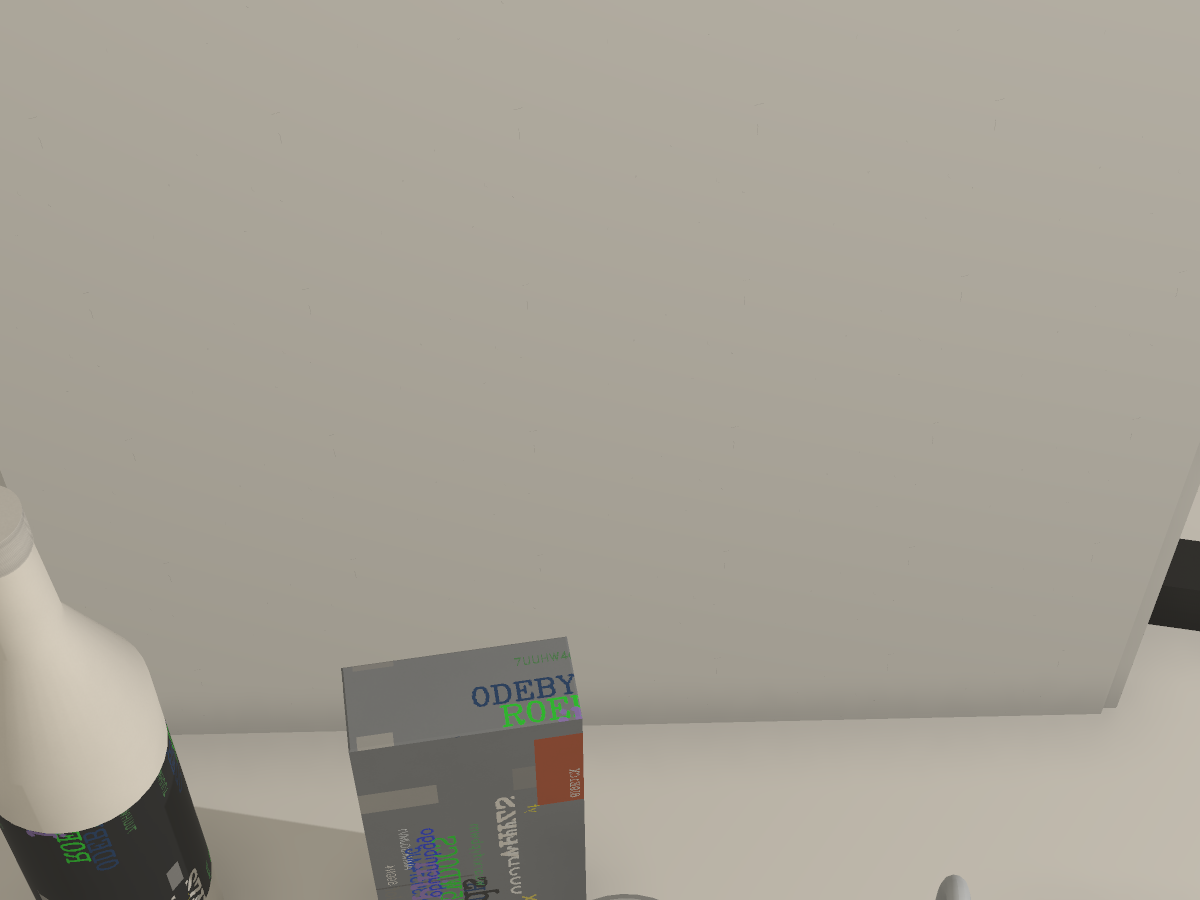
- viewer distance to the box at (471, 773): 730 millimetres
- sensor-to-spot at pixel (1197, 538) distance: 1012 millimetres
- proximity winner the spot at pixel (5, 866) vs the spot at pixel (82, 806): the spot at pixel (82, 806)
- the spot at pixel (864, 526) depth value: 817 millimetres
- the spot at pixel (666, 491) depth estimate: 796 millimetres
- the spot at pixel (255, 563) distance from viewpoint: 827 millimetres
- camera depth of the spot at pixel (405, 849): 766 millimetres
